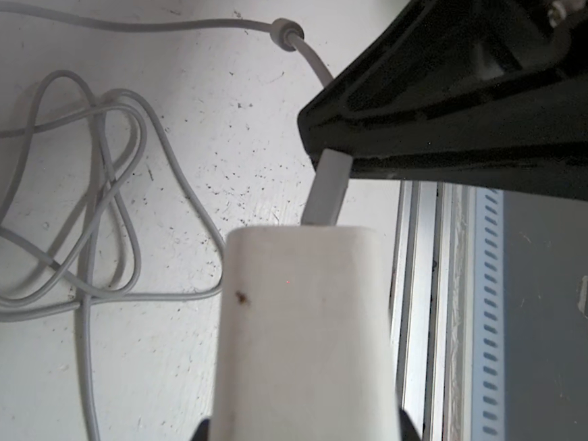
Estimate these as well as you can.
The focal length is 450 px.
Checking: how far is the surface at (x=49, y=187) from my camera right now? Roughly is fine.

0.27 meters

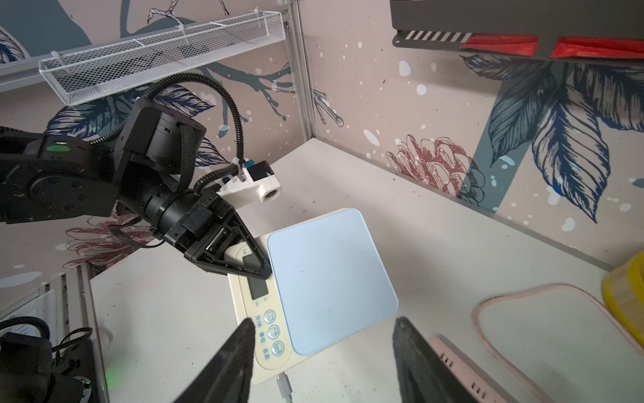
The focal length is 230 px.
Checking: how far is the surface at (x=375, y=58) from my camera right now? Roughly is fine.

0.57 meters

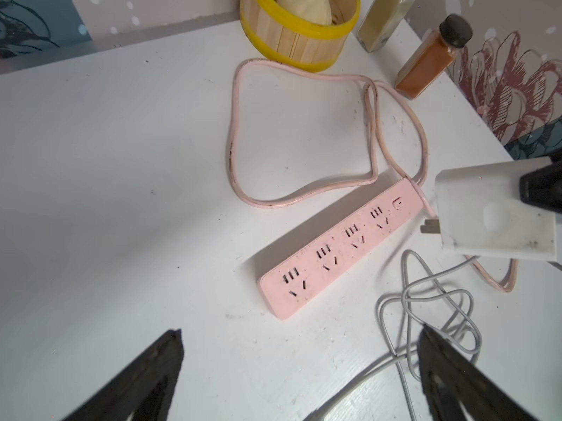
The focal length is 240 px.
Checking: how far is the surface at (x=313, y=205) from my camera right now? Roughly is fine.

0.29 meters

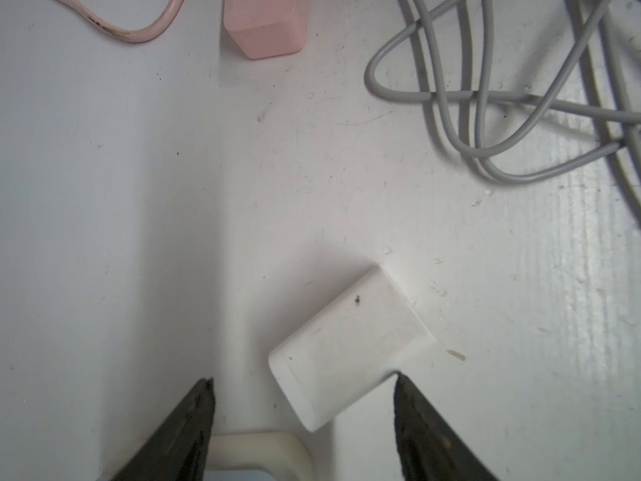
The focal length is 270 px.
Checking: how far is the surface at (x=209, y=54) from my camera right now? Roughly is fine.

0.18 meters

